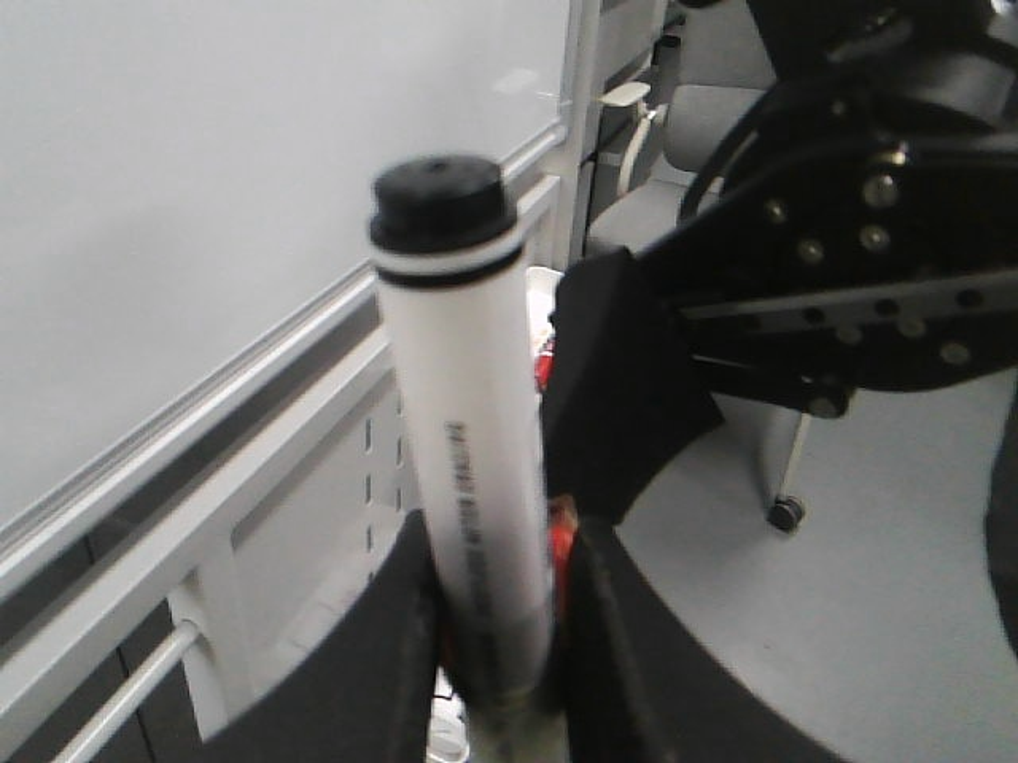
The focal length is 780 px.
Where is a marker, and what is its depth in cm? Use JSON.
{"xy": [450, 266], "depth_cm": 7.6}
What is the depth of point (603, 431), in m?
0.170
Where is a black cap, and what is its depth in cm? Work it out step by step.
Location: (439, 202)
Endpoints: (379, 205), (509, 205)
Size in the image = 509 - 379 = 130 px
True size ≈ 1.3 cm
Depth = focal length · true size / size in the image = 780 · 1.3 / 130 = 7.8 cm
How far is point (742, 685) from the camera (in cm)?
7.3
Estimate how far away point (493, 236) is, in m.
0.076
